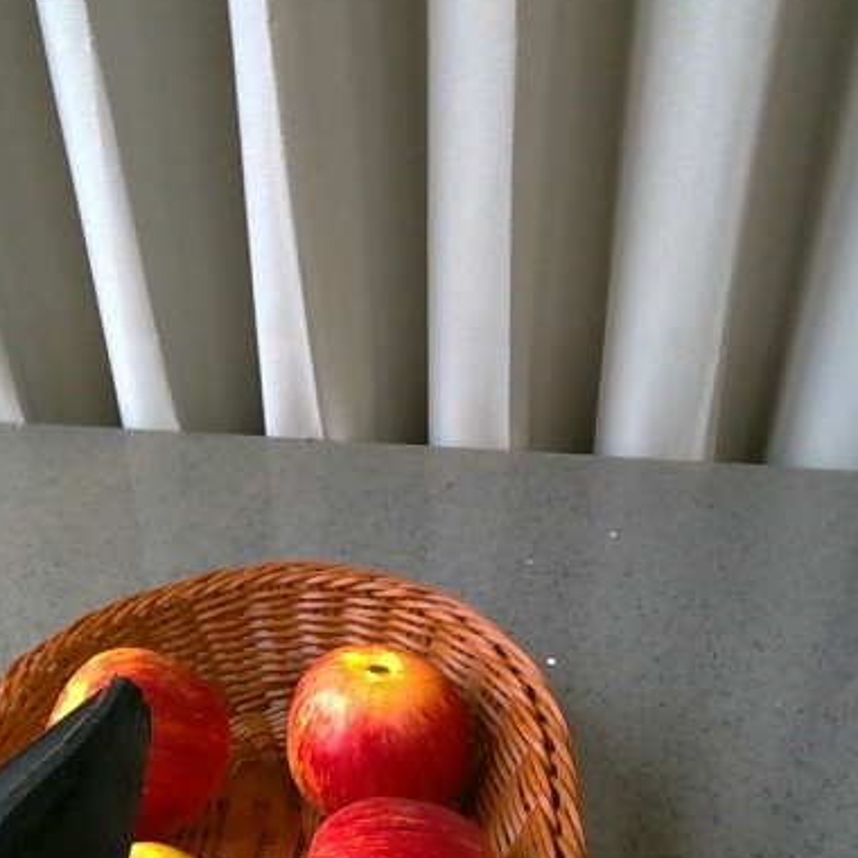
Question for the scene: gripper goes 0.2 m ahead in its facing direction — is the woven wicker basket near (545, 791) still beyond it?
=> nope
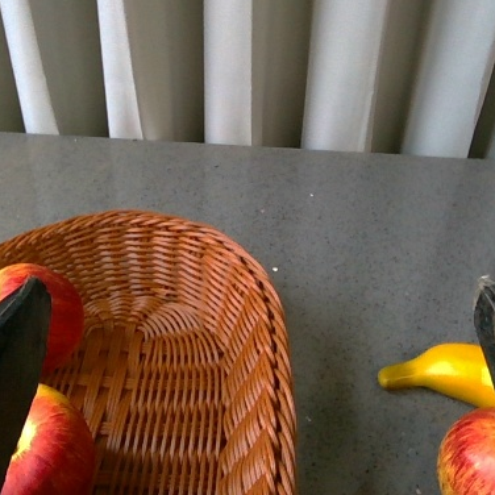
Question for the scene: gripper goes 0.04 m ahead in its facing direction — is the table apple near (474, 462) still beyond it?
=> yep
